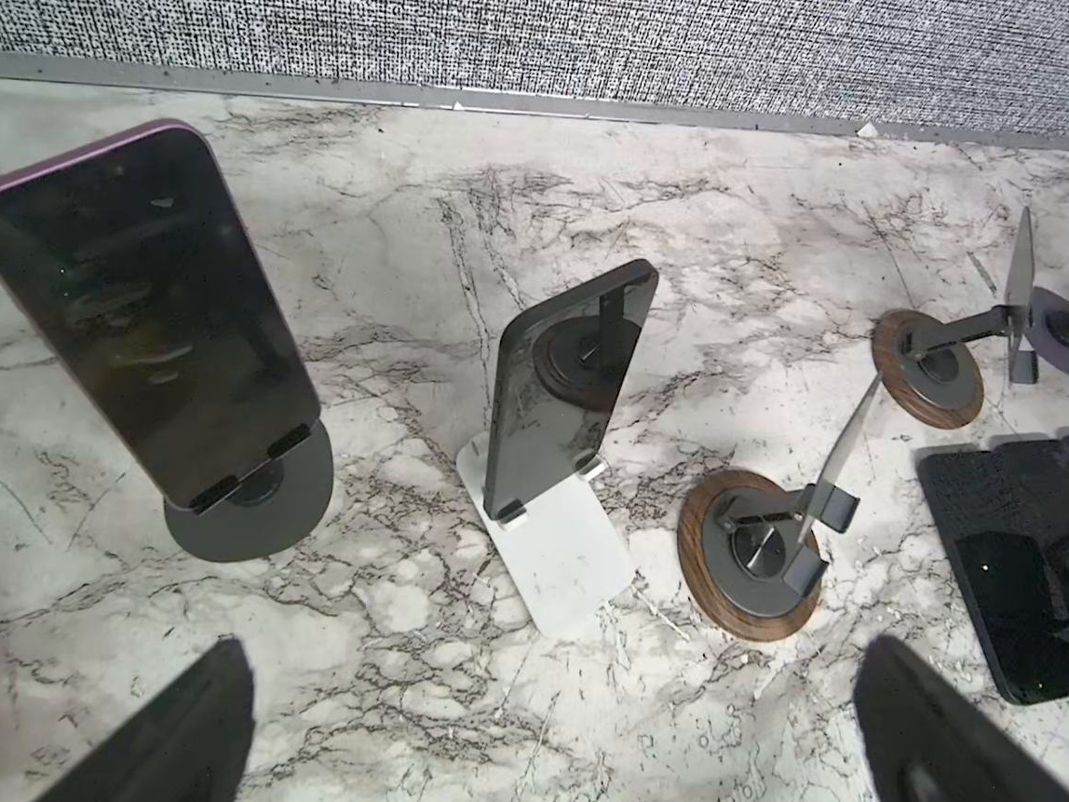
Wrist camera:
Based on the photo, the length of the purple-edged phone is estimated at 0.147 meters.
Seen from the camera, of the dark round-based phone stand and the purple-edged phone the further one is the dark round-based phone stand.
